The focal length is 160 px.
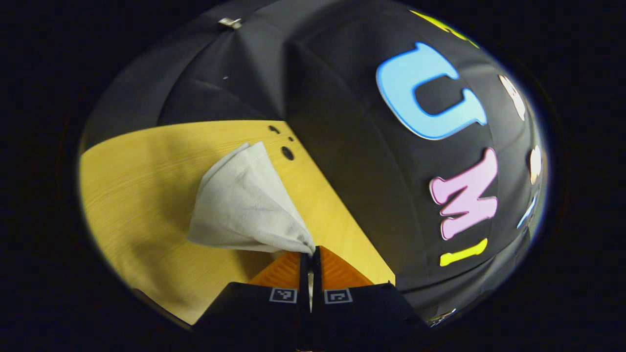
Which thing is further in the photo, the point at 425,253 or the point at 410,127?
the point at 425,253

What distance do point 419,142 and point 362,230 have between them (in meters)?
0.423

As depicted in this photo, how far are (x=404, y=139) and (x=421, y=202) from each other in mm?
239

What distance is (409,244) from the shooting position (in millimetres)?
498

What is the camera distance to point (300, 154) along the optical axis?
49.8 cm

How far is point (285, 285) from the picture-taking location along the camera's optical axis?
7.0 cm

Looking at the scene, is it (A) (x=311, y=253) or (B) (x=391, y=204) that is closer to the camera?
(A) (x=311, y=253)

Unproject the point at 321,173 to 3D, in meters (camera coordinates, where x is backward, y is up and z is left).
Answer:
(-0.548, 0.020, -0.031)

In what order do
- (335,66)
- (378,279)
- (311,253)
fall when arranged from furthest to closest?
(378,279) → (335,66) → (311,253)

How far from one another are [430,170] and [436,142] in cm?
9.7

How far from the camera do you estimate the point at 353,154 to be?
45.3cm

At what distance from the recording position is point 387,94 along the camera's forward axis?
1.034ft

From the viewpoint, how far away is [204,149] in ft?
0.694

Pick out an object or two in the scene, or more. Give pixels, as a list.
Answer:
- worktop [137, 195]
- trousers [247, 203]

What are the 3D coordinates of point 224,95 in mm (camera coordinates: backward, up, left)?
(-401, 323, 301)

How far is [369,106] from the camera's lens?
0.358 metres

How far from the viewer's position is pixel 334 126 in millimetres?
439

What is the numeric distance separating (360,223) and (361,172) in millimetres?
240
